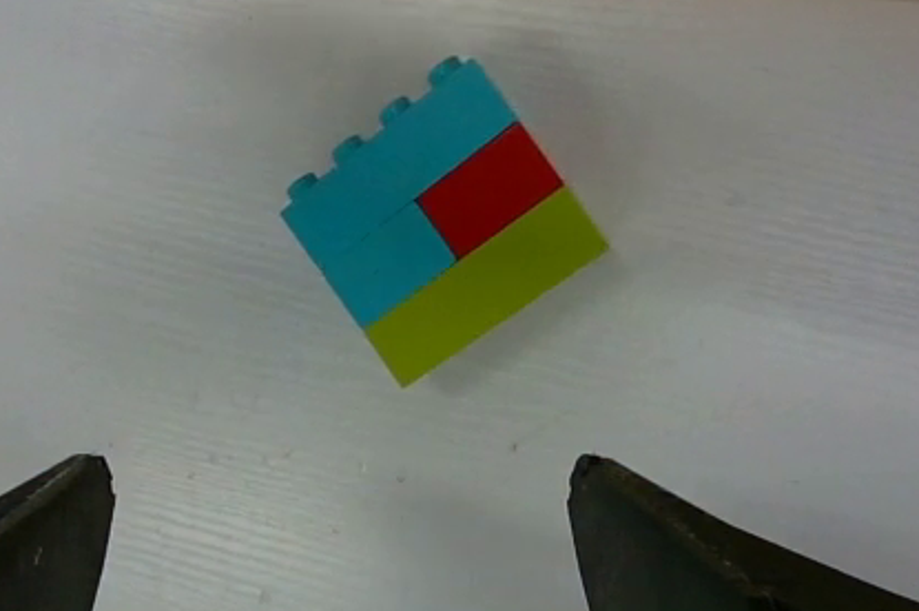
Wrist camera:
To keep a tool well away from the teal lego at <379, 173>, on which side of the lime green brick at <552, 240> should it wait, left or right in the image?
1) left 2) right
2
If the picture were gradually cropped from its right side, which of the lime green brick at <552, 240> or the teal lego at <379, 173> would survive longer?
1) the lime green brick 2) the teal lego
2
